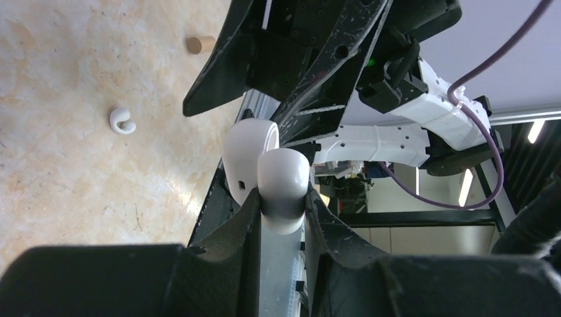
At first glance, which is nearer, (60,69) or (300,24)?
(300,24)

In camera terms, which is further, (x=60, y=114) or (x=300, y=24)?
(x=60, y=114)

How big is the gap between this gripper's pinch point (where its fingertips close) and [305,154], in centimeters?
32.6

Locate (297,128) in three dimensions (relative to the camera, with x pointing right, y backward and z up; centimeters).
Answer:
(0.8, -19.6, 2.1)

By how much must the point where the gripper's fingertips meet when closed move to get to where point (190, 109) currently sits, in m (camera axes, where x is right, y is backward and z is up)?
(-0.061, -0.035, 0.051)

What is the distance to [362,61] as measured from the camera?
18.9cm

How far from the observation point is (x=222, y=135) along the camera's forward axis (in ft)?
1.651

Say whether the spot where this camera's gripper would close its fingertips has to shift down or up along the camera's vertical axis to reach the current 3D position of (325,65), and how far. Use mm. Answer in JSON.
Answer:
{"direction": "up", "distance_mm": 76}

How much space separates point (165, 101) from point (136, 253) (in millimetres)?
369

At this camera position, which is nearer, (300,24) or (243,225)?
(243,225)

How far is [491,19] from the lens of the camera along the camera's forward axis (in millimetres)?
584

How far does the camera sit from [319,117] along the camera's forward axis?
0.713 feet

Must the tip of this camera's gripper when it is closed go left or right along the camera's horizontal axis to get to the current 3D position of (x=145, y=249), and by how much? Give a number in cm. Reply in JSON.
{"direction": "left", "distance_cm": 1.6}

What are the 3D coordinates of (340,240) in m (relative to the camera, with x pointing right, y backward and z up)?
(0.016, -0.083, -0.024)

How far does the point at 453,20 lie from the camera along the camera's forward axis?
247mm

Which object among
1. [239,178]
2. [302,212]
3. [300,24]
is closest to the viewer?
[302,212]

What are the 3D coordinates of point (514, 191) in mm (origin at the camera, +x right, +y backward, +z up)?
(3057, -3768, -436)

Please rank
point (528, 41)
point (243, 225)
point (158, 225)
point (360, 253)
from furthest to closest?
1. point (528, 41)
2. point (158, 225)
3. point (243, 225)
4. point (360, 253)

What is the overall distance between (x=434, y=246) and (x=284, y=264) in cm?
410.5

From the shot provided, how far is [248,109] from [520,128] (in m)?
4.081

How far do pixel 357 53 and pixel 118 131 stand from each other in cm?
24.0

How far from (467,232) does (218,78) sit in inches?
188.61

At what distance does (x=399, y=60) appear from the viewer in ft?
0.914

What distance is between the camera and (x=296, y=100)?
171 mm

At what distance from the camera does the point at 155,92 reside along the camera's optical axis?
34.9 centimetres

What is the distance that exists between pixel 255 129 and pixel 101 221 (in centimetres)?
20.4

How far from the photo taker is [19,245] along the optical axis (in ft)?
0.666
